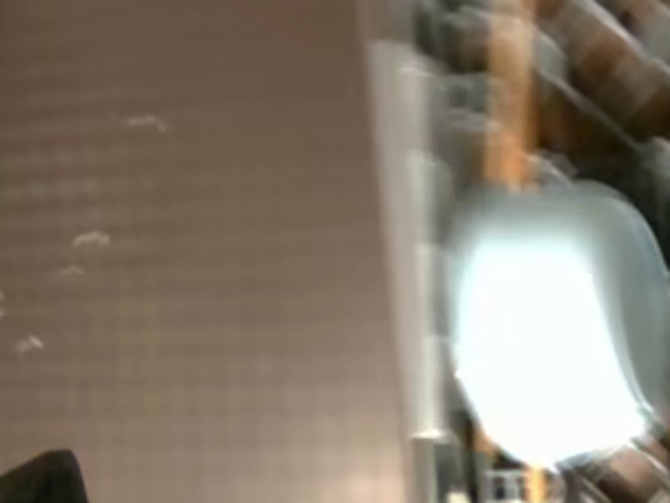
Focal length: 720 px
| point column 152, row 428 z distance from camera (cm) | 44.0 |
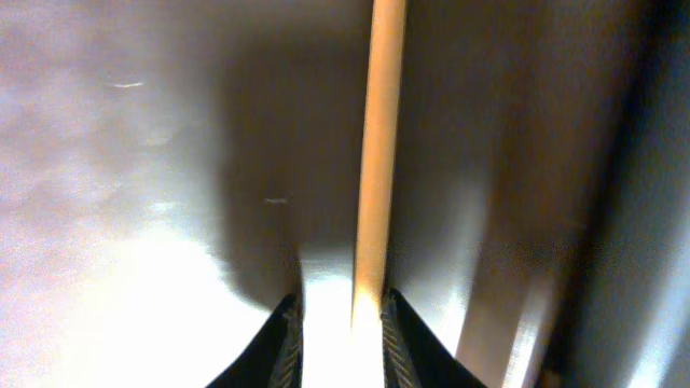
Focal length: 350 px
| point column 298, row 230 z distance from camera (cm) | 9.1 |
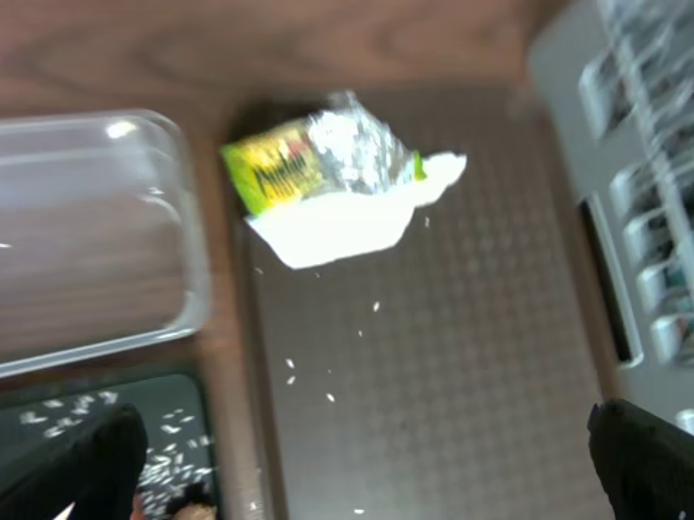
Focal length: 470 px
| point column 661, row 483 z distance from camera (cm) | 7.3 |
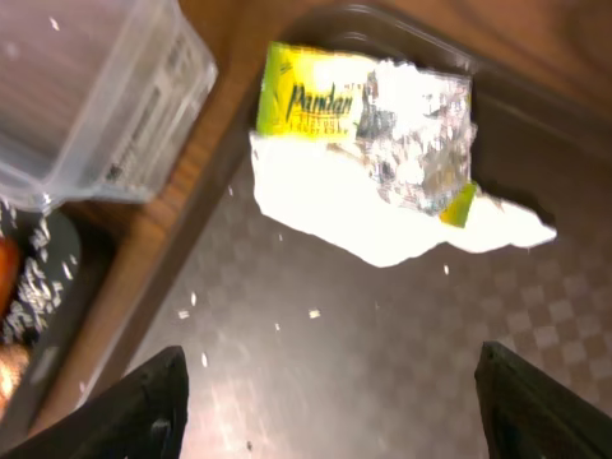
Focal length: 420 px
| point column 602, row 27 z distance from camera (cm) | 24.1 |
